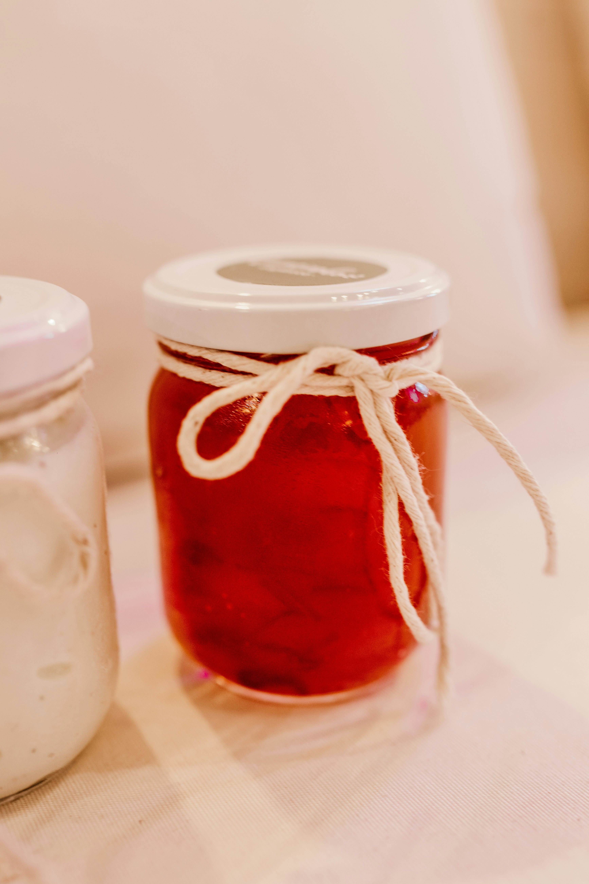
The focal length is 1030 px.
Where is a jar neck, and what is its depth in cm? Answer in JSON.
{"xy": [275, 359], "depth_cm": 22.2}
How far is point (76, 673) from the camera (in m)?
0.222
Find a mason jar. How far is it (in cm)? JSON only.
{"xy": [304, 476], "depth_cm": 22.8}
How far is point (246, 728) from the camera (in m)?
0.246
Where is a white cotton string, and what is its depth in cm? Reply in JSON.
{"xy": [378, 430], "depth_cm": 22.0}
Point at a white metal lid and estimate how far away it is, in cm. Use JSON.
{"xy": [297, 297], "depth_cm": 22.0}
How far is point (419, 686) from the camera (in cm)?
25.9
